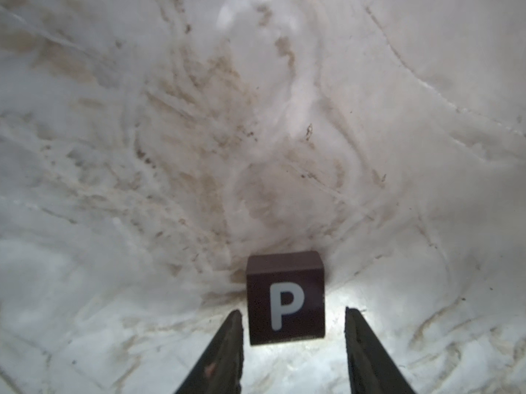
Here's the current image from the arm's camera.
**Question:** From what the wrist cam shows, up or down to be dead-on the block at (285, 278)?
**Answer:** Up

